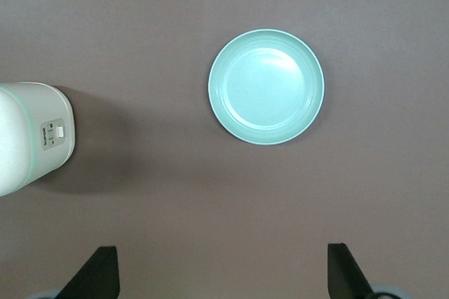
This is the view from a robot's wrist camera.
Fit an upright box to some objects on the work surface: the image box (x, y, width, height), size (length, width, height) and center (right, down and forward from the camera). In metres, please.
- light blue plate: [208, 29, 116, 115], [0.193, 0.192, 0.019], [0.071, -0.107, 0.610] m

